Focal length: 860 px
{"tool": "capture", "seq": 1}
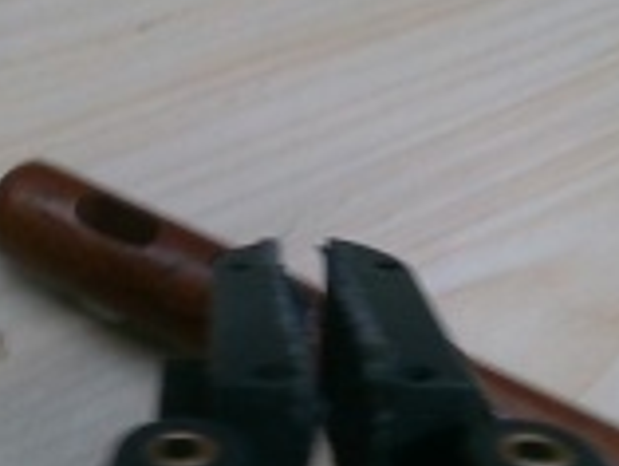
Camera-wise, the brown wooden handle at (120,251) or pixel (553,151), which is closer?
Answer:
the brown wooden handle at (120,251)
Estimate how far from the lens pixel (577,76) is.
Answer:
around 20.3 cm
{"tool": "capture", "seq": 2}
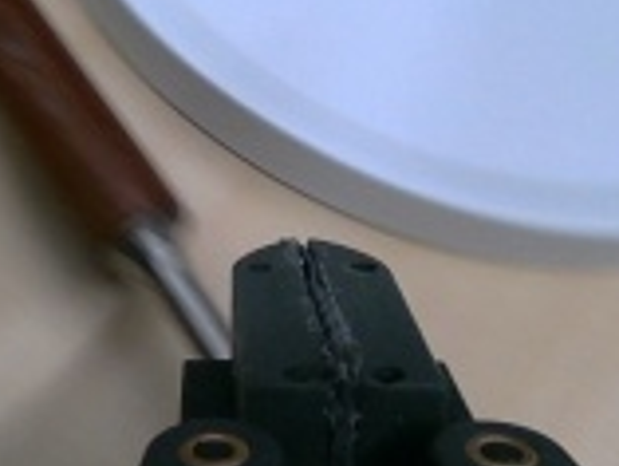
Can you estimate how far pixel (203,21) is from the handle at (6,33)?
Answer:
around 3.9 cm
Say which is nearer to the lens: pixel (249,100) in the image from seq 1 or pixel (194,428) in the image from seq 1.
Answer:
pixel (194,428) in the image from seq 1
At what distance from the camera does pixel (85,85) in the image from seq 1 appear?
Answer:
around 17.8 cm
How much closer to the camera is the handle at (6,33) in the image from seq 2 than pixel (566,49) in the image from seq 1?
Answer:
6.0 cm
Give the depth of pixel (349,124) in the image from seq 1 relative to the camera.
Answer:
around 18.3 cm
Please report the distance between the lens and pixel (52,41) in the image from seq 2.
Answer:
around 15.0 cm
